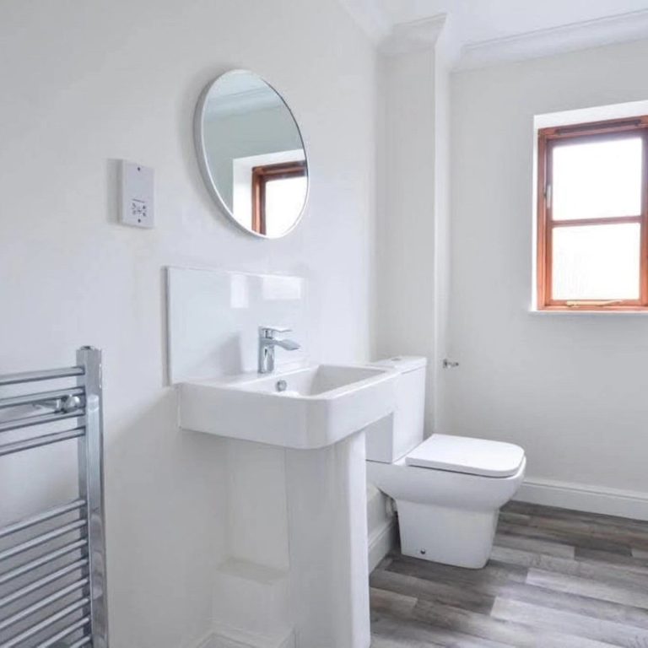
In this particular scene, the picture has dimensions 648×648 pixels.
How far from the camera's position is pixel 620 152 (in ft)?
8.60

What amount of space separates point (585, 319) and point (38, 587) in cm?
250

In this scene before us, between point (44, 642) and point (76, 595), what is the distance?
118 millimetres

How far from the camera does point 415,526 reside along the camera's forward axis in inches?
84.2

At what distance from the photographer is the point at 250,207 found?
1573mm

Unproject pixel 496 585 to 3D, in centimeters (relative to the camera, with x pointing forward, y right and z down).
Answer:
(193, 64, 97)

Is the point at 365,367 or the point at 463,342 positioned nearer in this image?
the point at 365,367

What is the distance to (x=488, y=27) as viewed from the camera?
96.0 inches

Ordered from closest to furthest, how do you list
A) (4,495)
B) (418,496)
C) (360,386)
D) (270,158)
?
(4,495), (360,386), (270,158), (418,496)

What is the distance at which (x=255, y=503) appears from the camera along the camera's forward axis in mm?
1487

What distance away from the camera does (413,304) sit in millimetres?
2535

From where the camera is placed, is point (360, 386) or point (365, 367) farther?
point (365, 367)

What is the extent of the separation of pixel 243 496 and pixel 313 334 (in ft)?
2.14

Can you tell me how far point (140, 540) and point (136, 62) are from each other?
1.11m

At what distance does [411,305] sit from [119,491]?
5.56 feet

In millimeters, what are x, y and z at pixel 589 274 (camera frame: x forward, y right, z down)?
(2686, 1367, -254)

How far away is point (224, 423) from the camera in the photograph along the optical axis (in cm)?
128

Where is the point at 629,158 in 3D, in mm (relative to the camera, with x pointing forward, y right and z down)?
(2602, 1522, -827)

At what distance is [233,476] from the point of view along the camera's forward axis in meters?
1.50

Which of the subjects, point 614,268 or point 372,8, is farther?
point 614,268

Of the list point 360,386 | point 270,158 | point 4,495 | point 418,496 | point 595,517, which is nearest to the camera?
point 4,495

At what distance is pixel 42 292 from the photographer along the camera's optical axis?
99cm

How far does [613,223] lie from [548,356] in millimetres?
739
